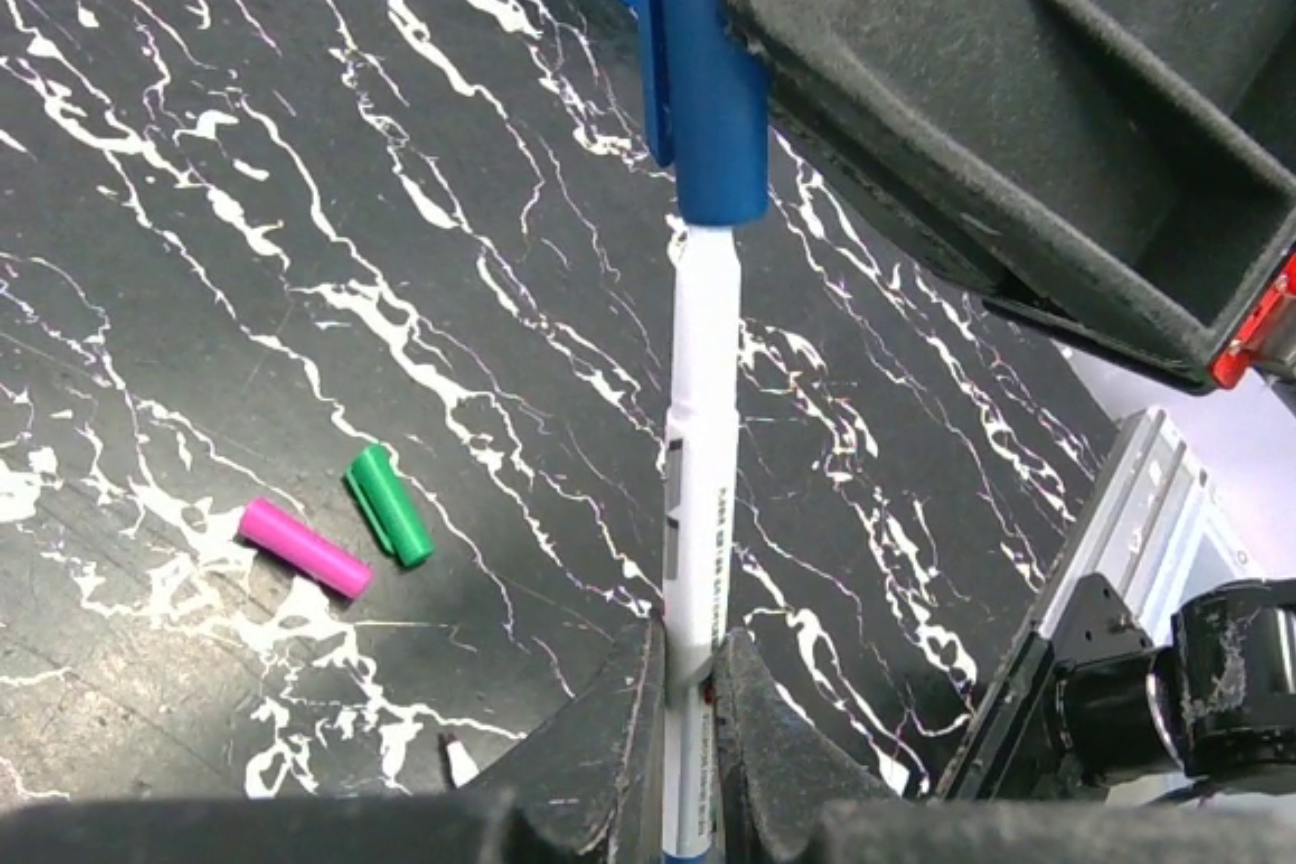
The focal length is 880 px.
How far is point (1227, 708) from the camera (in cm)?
37.0
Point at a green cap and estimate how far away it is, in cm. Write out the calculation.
Pixel: (386, 504)
Endpoints: (361, 456), (416, 566)
Span in pixels = sqrt((416 - 361)^2 + (566 - 456)^2) = 123 px
Actual span ≈ 4.1 cm
Distance from the camera = focal length * actual span / span in pixels = 880 * 4.1 / 123 = 29.3 cm
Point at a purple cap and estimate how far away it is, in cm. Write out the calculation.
Pixel: (265, 522)
Endpoints: (244, 512), (367, 585)
Span in pixels = sqrt((367 - 244)^2 + (585 - 512)^2) = 143 px
Actual span ≈ 4.2 cm
Distance from the camera = focal length * actual span / span in pixels = 880 * 4.2 / 143 = 25.8 cm
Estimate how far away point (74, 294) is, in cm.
26.7
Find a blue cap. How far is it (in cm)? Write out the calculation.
Pixel: (703, 79)
Endpoints: (646, 114), (767, 103)
Span in pixels = sqrt((767 - 646)^2 + (114 - 103)^2) = 121 px
Actual span ≈ 1.4 cm
Distance from the camera = focal length * actual span / span in pixels = 880 * 1.4 / 121 = 10.2 cm
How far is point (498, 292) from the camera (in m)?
0.35
